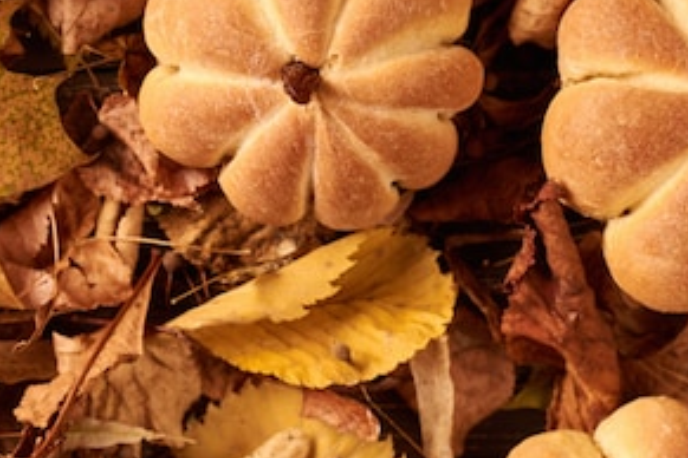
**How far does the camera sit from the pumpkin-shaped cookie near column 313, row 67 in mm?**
Roughly 618 mm.

